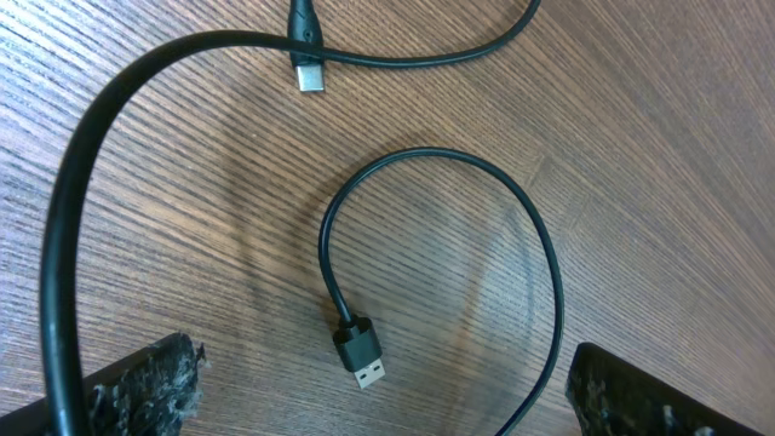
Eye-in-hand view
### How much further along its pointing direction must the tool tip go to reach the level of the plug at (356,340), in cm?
about 3.7 cm

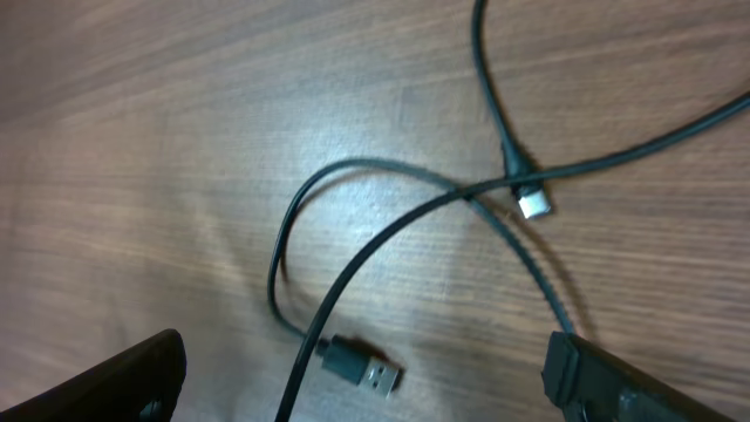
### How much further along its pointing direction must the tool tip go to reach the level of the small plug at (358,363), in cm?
about 3.9 cm

